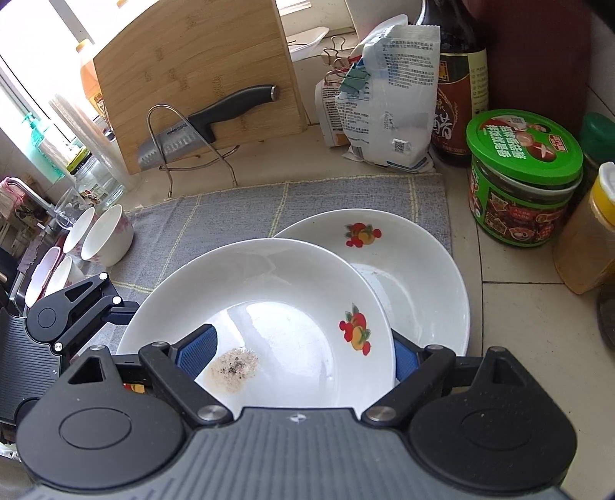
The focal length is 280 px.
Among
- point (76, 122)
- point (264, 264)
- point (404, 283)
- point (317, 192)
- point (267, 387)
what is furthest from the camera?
point (76, 122)

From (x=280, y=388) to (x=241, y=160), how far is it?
0.353 metres

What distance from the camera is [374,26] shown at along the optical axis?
23.4cm

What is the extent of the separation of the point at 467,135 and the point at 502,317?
0.457 feet

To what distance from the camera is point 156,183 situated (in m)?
0.495

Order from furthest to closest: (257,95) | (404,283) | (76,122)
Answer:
(76,122)
(257,95)
(404,283)

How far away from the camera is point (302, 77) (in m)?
0.309

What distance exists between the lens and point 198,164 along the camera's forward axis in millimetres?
459

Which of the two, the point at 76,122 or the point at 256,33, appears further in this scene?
the point at 76,122

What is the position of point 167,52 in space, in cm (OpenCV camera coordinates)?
(-17.3, -28.1, 27.4)

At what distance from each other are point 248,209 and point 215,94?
15.4 cm

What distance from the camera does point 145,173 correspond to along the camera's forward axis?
1.833 feet

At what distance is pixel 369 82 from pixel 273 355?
244 millimetres

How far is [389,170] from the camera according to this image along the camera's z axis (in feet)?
0.940

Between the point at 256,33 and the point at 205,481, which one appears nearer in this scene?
the point at 205,481

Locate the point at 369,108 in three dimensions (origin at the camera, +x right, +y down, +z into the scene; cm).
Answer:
(7.0, -15.0, 24.0)

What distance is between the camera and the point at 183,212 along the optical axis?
392 millimetres

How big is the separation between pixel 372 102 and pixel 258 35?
146 millimetres

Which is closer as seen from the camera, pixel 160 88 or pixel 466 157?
pixel 466 157

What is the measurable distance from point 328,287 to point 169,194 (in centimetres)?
38.2

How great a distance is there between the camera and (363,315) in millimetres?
130

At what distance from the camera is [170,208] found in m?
0.412

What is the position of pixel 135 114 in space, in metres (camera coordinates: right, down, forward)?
(-0.256, -0.236, 0.355)
